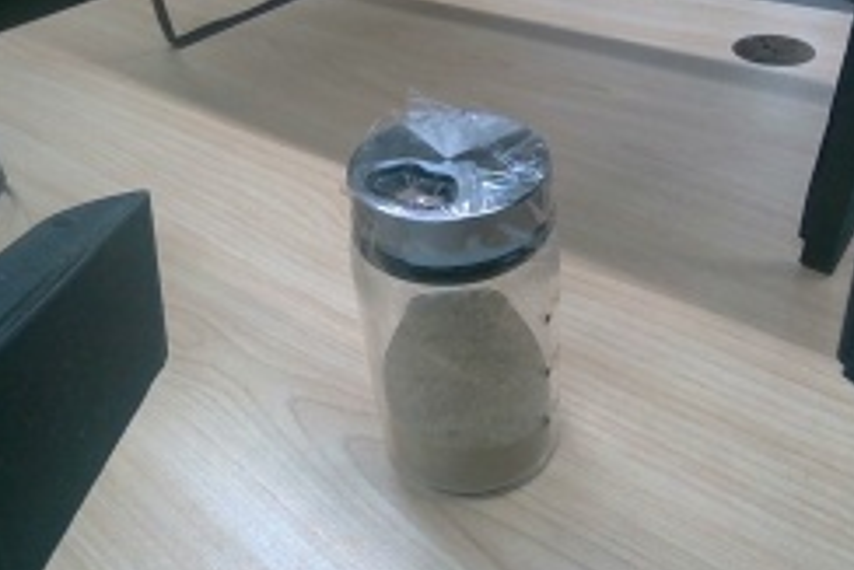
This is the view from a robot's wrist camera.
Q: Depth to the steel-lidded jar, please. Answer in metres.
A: 0.227
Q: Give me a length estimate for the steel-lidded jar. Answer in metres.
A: 0.137
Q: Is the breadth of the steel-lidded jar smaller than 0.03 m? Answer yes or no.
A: no
